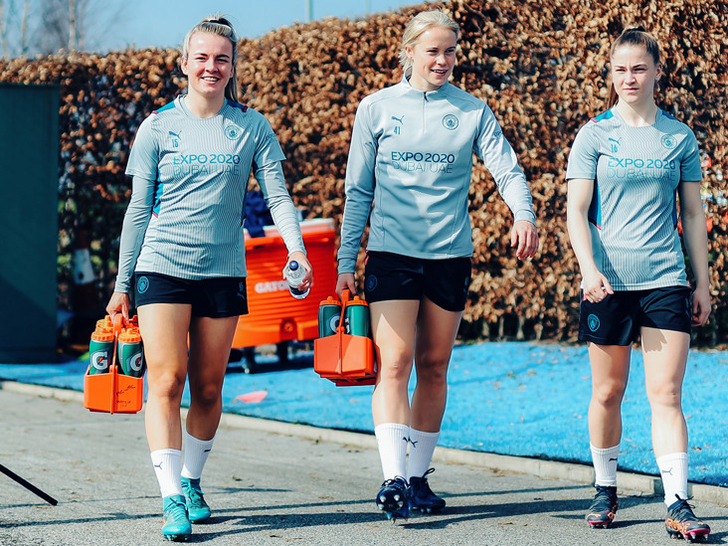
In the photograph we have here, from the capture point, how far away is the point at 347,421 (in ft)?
53.7

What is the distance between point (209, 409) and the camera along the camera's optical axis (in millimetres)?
9694

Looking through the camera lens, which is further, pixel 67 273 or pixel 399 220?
pixel 67 273

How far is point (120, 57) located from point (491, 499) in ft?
55.4

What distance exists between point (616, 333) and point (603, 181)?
25.9 inches

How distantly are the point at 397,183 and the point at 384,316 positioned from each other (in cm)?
59

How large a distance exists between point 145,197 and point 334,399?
9507 millimetres

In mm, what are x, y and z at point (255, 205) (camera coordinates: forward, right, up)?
(21462, -1065, 661)

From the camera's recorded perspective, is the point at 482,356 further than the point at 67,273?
No

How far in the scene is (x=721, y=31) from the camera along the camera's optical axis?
709 inches

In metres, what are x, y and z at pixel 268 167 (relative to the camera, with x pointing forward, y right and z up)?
(9.60, -0.42, 0.46)

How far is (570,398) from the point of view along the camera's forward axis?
17160mm

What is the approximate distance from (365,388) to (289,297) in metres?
2.05

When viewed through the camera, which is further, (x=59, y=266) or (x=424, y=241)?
(x=59, y=266)

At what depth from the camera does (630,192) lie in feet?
30.6

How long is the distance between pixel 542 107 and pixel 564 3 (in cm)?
103

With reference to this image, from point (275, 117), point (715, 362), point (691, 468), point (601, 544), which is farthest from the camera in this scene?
point (275, 117)

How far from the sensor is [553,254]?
20.7 m

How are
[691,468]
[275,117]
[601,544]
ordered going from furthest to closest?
[275,117]
[691,468]
[601,544]

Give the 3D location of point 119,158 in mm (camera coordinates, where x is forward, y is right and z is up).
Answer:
(27328, -3036, 1422)

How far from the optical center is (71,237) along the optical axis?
27418 millimetres

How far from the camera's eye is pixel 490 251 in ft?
71.7

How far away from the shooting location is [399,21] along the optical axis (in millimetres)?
22294
